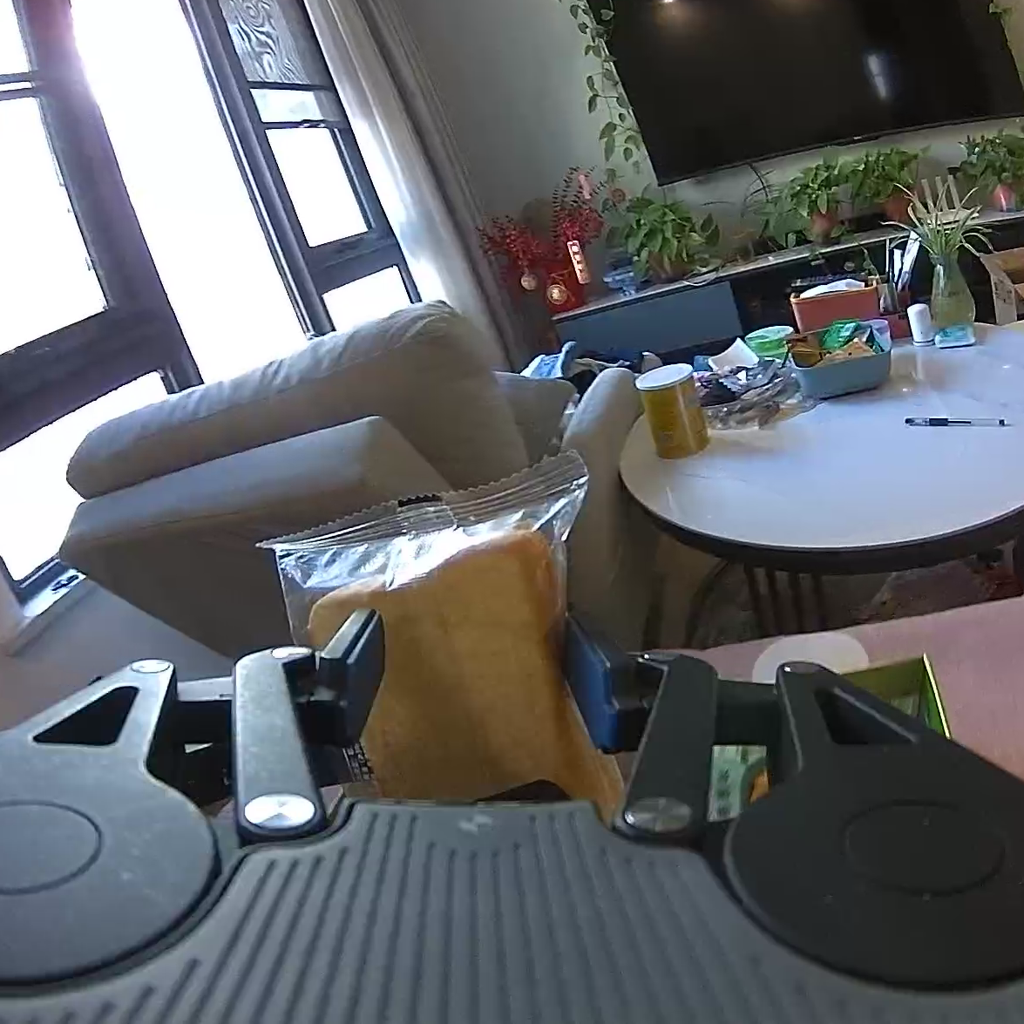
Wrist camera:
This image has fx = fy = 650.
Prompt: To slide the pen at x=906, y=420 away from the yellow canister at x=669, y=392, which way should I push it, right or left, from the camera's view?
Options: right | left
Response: right

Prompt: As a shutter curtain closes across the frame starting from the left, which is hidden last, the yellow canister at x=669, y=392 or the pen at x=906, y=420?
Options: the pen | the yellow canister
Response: the pen

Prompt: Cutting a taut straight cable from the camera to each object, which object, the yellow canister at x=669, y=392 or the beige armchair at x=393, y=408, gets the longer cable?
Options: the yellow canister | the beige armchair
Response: the yellow canister

